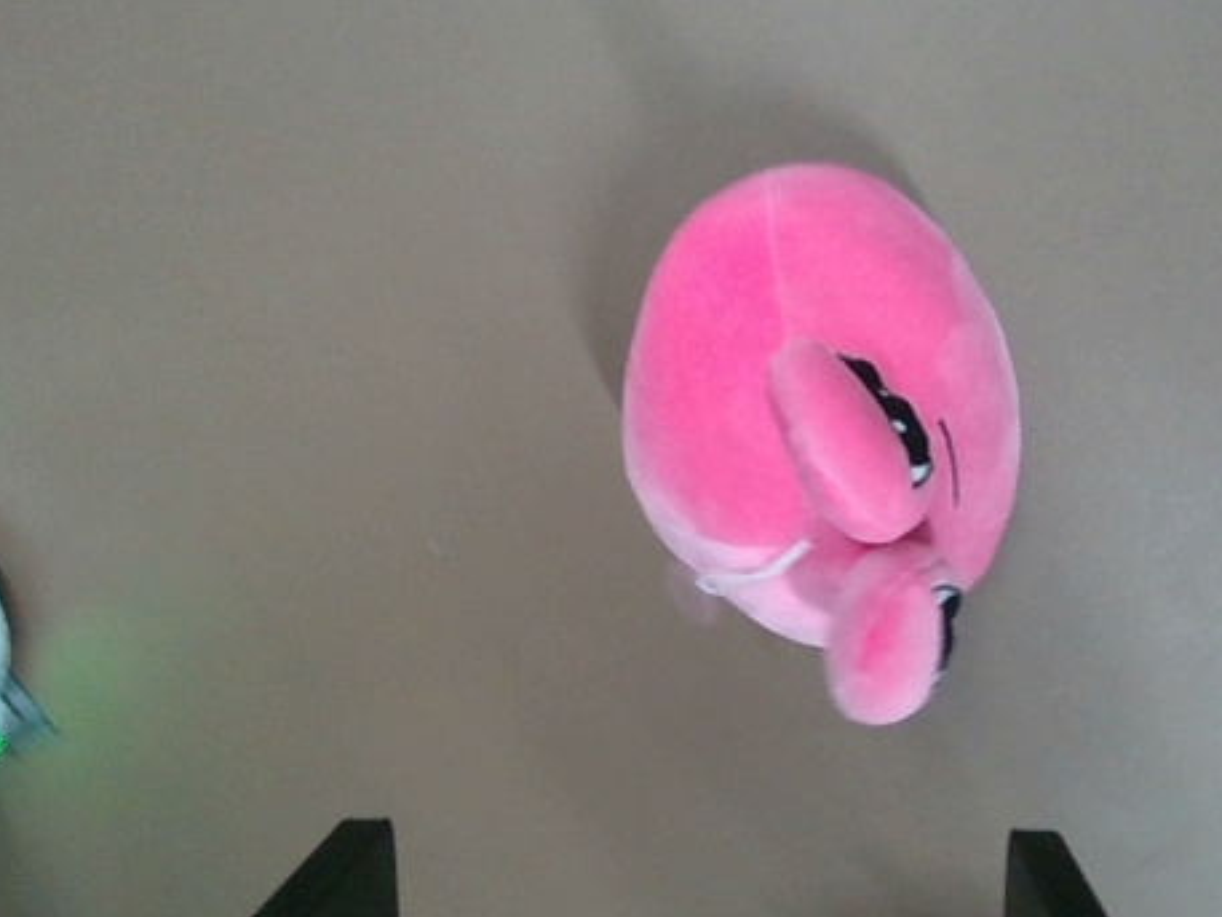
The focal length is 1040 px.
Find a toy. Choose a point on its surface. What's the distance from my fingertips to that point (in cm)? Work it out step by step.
Where the fingertips would meet: pixel (702, 892), depth ≈ 16.4 cm
Toy: pixel (814, 450), depth ≈ 27.6 cm
Forward = object depth - fingertip depth = 27.6 - 16.4 = 11.2 cm
Right of the fingertips ≈ 2.3 cm
Down from the fingertips ≈ -7.6 cm
Straight-line distance = sqrt(forward^2 + right^2 + down^2) = sqrt(11.2^2 + 2.3^2 + (-7.6)^2) = 13.7 cm
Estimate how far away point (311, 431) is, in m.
0.50
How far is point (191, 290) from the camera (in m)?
0.48
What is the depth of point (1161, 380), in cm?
44.1
